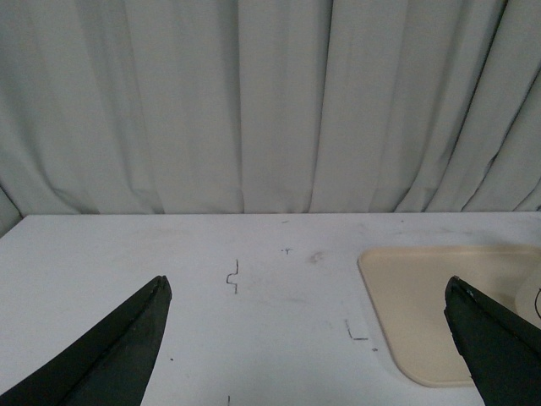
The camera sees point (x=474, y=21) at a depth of 43.6 centimetres.
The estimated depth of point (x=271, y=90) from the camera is 47.1 centimetres.
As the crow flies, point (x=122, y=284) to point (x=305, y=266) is 26.2 centimetres.
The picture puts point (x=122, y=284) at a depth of 47.0 centimetres.
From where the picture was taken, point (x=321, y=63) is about 45.8 centimetres away.
